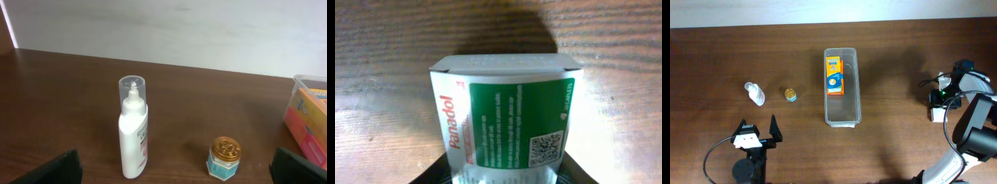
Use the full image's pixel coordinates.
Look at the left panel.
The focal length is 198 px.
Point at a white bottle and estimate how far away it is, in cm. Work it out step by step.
Position in the image: (133, 132)
Opposite edges: (118, 127), (147, 127)
Size in the image = 147 - 118 = 29 px
Physical size: about 3.5 cm
Depth = focal length * physical size / size in the image = 198 * 3.5 / 29 = 23.9 cm
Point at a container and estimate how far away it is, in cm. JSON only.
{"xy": [323, 80], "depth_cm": 38.5}
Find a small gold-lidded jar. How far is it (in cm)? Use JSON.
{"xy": [224, 158], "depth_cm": 26.1}
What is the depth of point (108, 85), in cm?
48.6
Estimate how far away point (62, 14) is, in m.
0.587
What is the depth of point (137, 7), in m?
0.562
